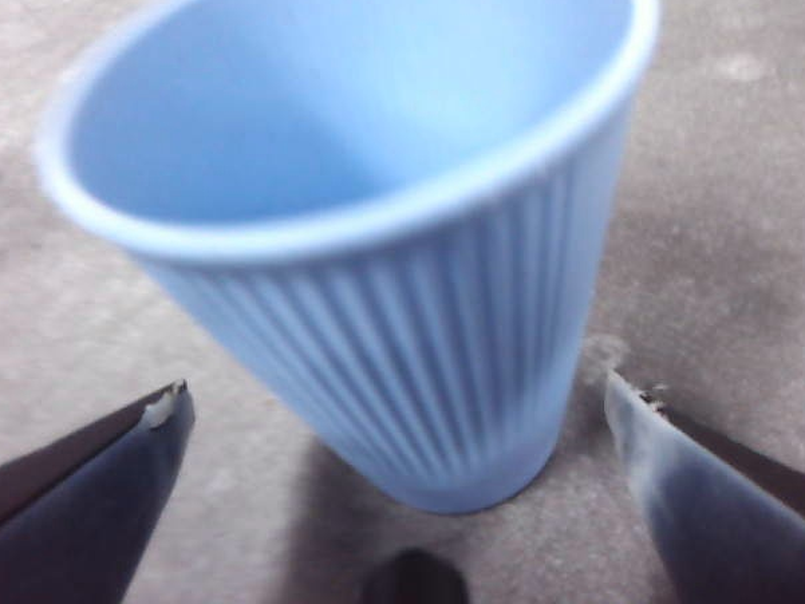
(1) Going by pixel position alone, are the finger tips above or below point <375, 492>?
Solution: above
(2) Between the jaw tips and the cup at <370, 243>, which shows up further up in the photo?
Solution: the cup at <370, 243>
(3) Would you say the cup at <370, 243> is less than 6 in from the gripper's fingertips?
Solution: yes
